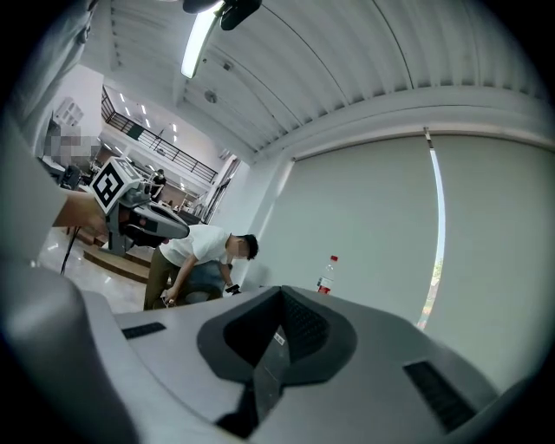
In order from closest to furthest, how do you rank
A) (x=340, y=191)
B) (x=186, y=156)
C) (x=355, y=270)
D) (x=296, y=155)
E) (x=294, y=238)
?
1. (x=355, y=270)
2. (x=340, y=191)
3. (x=294, y=238)
4. (x=296, y=155)
5. (x=186, y=156)

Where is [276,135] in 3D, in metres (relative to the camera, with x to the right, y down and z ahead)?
(-0.078, -1.529, 2.051)

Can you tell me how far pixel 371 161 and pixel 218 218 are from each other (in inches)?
117.12

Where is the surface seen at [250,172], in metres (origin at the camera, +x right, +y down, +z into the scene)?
(-0.644, -1.069, 2.625)

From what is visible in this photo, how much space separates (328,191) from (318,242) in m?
0.542

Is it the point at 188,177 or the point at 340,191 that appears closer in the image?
the point at 340,191

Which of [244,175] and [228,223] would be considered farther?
[244,175]

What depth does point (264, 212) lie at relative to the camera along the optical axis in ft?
5.847

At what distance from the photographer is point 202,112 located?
1.838 metres

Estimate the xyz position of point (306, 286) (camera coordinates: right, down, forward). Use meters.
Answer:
(0.221, 0.547, 1.041)

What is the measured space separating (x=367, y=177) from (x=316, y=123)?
1.030m

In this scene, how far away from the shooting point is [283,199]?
5.788 feet

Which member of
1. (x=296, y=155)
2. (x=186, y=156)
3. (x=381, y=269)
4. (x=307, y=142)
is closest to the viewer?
(x=381, y=269)

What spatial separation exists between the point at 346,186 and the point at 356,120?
30.36 inches

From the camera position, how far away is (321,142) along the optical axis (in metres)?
1.497

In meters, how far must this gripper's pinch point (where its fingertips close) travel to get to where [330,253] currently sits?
1.018

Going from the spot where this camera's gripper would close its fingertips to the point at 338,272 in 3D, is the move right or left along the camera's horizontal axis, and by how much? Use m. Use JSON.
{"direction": "right", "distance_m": 0.445}

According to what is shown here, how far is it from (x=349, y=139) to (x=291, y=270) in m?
1.560

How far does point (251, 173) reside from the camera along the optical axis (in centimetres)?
253.7

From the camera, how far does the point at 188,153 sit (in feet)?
17.590

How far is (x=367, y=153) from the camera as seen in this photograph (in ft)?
3.582

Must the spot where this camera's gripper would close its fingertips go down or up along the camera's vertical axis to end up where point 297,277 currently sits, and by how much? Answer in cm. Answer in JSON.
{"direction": "down", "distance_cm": 45.2}

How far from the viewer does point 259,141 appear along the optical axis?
91.87 inches

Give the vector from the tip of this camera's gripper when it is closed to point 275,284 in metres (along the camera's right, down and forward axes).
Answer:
(-0.048, 0.588, 1.163)

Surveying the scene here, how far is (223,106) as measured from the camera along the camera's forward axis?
164.5cm

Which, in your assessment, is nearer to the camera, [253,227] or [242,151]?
[253,227]

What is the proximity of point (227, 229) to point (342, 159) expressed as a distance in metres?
2.026
